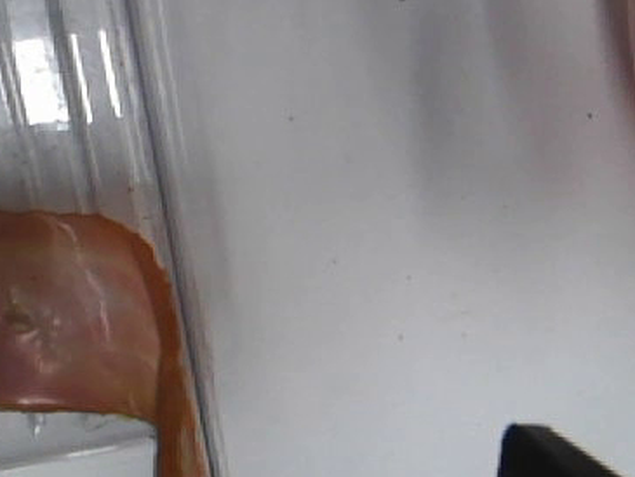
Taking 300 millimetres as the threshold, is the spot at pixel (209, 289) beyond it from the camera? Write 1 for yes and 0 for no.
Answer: 0
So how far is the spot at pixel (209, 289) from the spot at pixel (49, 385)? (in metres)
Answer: About 0.039 metres, straight-line.
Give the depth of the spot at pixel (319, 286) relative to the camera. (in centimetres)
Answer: It's roughly 18.7 centimetres from the lens.
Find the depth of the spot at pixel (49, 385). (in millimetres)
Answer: Looks like 169 millimetres.
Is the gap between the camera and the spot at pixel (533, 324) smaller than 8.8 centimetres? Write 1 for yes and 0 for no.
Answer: 0
